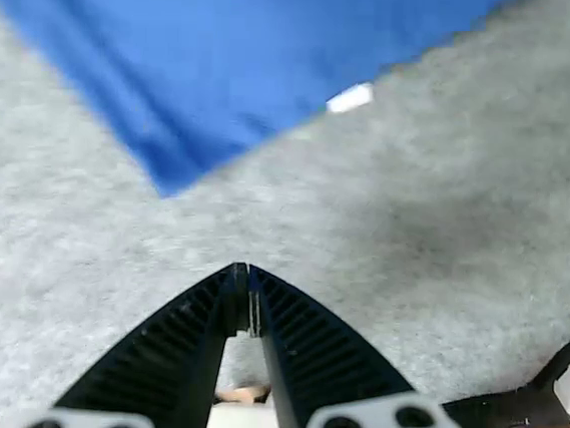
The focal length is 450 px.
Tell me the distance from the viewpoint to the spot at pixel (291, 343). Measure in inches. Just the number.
3.8
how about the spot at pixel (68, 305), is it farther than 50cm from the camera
No.
